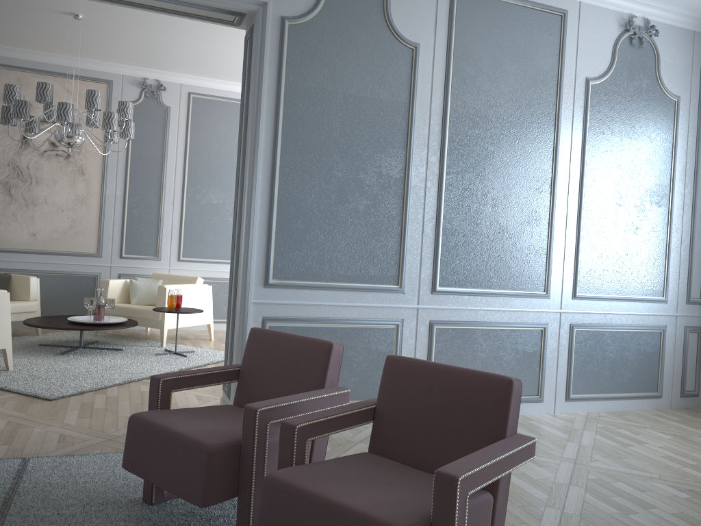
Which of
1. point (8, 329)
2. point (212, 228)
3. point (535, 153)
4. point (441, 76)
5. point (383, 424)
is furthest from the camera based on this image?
point (212, 228)

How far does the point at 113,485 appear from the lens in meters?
2.31

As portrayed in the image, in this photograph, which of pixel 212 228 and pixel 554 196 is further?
pixel 212 228

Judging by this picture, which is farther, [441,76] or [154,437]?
[441,76]

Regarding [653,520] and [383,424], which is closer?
[383,424]

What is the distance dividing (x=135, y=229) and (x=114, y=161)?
73cm

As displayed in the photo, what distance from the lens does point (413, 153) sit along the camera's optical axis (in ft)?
11.5

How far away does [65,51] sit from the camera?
19.5 feet

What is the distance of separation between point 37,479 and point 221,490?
0.97m

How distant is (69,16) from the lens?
4.98 m

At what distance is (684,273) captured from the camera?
4280 millimetres

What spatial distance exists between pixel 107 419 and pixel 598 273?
3.12m

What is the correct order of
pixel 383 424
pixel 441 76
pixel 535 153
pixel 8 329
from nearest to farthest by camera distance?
pixel 383 424
pixel 441 76
pixel 535 153
pixel 8 329

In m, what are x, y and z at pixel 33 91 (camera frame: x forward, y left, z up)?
(6.06, 3.16, 1.61)

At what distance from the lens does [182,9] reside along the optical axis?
3234 millimetres

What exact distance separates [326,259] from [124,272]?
3795 millimetres

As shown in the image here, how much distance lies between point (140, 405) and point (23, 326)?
3.30 metres

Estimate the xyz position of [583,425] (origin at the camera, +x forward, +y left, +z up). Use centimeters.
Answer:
(366, -141, -104)

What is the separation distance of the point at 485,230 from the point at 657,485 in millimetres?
1630

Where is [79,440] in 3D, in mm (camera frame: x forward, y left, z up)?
(2822, 1262, -875)

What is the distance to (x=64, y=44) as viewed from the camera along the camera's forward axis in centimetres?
574

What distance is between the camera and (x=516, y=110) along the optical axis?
12.3 ft

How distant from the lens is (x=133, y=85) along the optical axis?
6383 mm
